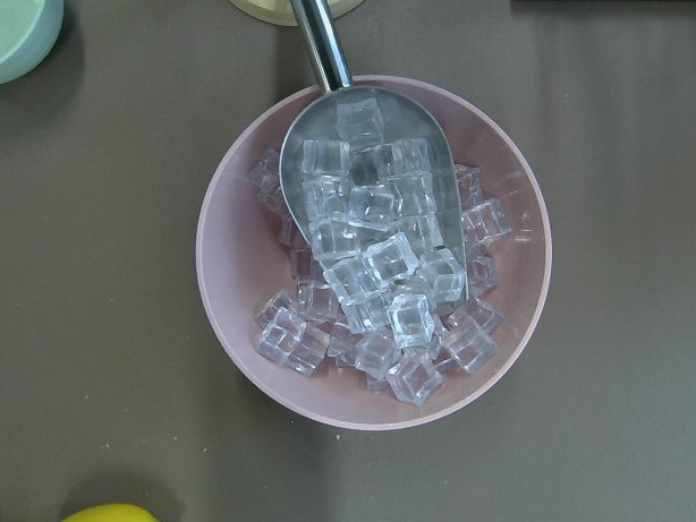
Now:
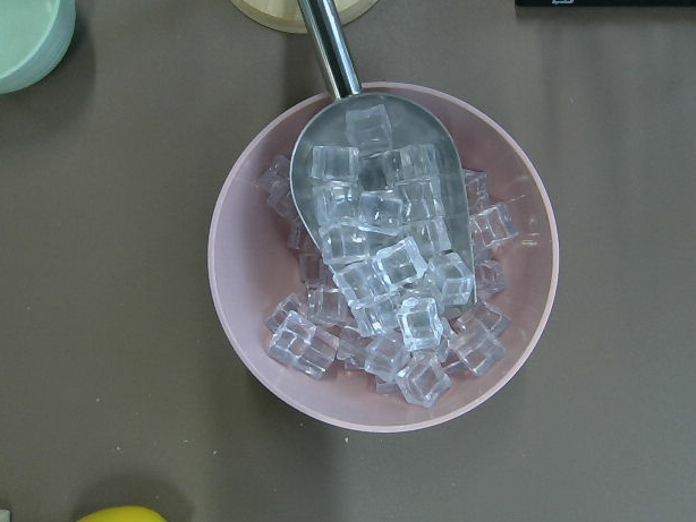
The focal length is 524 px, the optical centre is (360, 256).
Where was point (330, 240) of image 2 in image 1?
[320, 236]
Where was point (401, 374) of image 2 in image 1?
[392, 371]
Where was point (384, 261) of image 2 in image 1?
[375, 256]
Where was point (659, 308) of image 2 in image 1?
[653, 305]
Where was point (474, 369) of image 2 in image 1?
[465, 366]
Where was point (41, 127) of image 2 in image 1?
[29, 120]
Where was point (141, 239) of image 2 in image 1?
[130, 234]
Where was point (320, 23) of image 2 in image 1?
[310, 14]
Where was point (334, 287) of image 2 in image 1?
[325, 283]
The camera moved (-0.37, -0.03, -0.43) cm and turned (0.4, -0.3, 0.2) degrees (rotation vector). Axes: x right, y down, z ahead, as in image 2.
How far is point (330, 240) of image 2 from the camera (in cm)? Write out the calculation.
In image 1: (320, 236)
Lens distortion: small
With the camera's turn undone = (320, 236) rotated by (-0.4, 0.3, -0.2) degrees = (323, 240)
Disparity in x = 323 - 330 = -7 px, too small to triangulate
Estimated depth ≈ 31.0 cm
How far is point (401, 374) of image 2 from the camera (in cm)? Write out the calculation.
In image 1: (392, 371)
Lens distortion: small
With the camera's turn undone = (392, 371) rotated by (-0.4, 0.3, -0.2) degrees = (395, 375)
Disparity in x = 395 - 401 = -6 px, too small to triangulate
Estimated depth ≈ 31.2 cm
